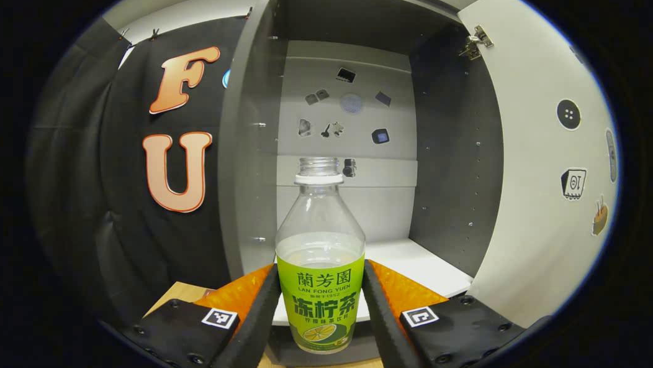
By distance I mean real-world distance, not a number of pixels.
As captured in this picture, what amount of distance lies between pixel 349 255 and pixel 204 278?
0.811m

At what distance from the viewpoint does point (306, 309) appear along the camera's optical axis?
109mm

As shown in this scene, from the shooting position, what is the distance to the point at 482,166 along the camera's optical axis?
26.2cm

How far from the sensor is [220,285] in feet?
2.033

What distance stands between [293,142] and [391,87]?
1.023ft

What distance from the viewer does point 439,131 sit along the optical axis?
14.89 inches

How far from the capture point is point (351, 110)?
0.449 m

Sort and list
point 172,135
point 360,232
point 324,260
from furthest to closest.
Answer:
1. point 172,135
2. point 360,232
3. point 324,260

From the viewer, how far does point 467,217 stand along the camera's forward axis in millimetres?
294

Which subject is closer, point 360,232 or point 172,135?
point 360,232

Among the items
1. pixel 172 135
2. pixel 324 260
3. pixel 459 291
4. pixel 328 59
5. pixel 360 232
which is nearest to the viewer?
pixel 324 260

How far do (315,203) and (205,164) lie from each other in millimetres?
575

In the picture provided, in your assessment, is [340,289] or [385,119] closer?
[340,289]

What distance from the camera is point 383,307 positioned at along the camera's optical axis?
0.082m

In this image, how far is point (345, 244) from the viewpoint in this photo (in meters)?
0.114

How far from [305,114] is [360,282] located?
418mm

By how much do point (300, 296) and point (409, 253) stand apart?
1.198ft

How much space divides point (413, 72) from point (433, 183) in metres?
0.360

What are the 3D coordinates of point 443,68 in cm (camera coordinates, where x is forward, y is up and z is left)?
(32.1, 29.4, -27.4)

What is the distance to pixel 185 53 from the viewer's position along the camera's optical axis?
472 millimetres

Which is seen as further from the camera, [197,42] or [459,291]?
[197,42]

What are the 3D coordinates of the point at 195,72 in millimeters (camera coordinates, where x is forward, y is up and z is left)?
(503, 464, 486)

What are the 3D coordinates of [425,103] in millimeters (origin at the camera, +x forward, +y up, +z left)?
(417, 225, -253)
